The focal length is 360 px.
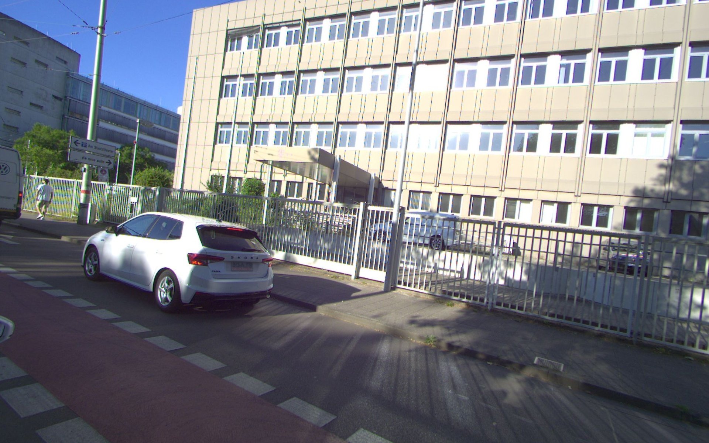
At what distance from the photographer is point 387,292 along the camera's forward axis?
8802mm

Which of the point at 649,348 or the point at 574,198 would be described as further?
the point at 574,198

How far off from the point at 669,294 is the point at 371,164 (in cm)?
2272

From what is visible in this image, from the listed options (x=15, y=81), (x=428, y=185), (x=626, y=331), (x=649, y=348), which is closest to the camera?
(x=649, y=348)

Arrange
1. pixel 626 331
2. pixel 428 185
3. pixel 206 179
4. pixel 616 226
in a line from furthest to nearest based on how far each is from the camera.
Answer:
pixel 206 179 → pixel 428 185 → pixel 616 226 → pixel 626 331

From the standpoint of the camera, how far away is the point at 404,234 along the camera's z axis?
9.14m

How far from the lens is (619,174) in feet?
76.4

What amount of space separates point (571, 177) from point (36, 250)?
27.4 meters

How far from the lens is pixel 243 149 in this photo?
3595 cm

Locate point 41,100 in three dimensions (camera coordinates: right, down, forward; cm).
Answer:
(-5180, -2077, 5996)

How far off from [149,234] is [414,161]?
975 inches

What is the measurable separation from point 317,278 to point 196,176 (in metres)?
33.3

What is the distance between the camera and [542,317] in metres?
7.35

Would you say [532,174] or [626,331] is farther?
[532,174]

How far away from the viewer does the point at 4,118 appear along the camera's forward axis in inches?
2181

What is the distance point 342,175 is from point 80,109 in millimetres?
65639

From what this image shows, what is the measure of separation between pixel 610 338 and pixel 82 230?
59.0 feet

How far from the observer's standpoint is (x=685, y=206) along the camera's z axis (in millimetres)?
21791

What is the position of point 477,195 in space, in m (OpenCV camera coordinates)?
(8.89, -2.56, 26.67)

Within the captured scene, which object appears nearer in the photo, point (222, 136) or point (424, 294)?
point (424, 294)

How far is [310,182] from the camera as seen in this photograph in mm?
32515

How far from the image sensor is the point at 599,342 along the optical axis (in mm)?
6537

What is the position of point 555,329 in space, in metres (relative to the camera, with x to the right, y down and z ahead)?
(3.85, 1.83, 7.03)
